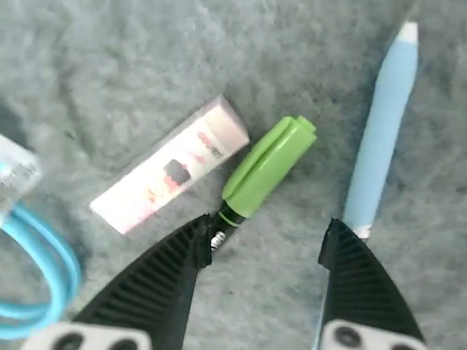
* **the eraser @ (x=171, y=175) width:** 1.7 cm
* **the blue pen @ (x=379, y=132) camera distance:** 11.4 cm
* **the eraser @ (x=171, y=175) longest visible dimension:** 6.4 cm
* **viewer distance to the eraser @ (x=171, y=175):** 11.7 cm
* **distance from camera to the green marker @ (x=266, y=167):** 11.6 cm
